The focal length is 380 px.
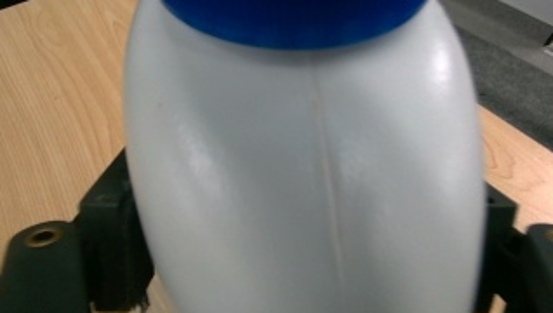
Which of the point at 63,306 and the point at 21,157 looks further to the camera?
the point at 21,157

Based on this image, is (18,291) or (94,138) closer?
(18,291)

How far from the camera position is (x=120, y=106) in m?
0.314

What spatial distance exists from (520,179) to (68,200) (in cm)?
32.5

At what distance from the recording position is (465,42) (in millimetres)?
1367

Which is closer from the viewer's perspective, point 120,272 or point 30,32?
point 120,272

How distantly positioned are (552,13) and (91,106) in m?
1.538

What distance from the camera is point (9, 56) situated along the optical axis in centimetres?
34.9

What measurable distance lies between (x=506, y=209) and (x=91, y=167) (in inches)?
10.70

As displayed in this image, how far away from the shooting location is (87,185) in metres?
0.267

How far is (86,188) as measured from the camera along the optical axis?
0.265 metres

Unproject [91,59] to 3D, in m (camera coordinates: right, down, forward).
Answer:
(-0.180, -0.094, 0.349)

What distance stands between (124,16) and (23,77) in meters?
0.123

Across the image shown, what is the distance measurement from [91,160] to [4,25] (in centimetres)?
23.5

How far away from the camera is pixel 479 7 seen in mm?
1436

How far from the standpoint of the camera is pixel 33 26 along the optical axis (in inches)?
14.88

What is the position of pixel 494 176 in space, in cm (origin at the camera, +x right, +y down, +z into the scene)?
(15.7, 1.4, 28.9)

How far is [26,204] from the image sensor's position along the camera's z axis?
257 millimetres

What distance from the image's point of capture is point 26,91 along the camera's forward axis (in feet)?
1.055

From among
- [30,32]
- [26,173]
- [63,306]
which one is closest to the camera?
[63,306]

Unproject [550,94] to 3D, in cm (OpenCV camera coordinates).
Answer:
(83.8, -19.2, 122.7)

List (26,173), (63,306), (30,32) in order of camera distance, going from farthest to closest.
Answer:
(30,32) > (26,173) > (63,306)
